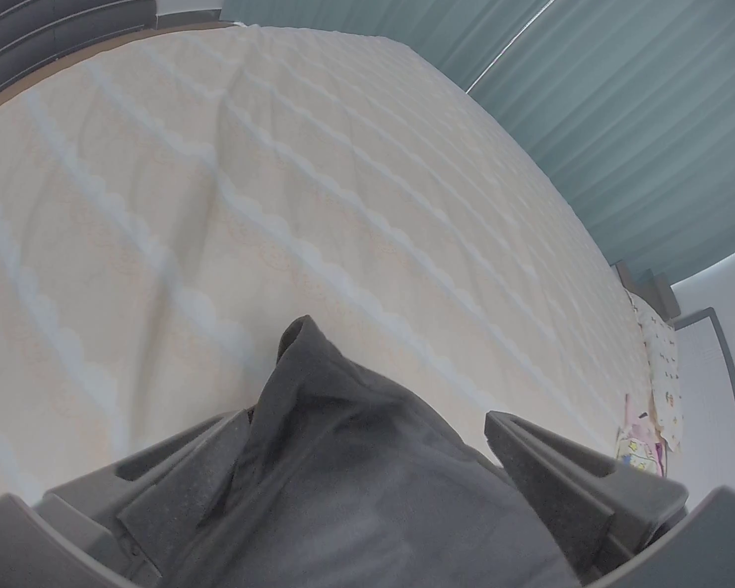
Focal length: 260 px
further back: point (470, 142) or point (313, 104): point (470, 142)
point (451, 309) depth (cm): 22.9
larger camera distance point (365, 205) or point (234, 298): point (365, 205)
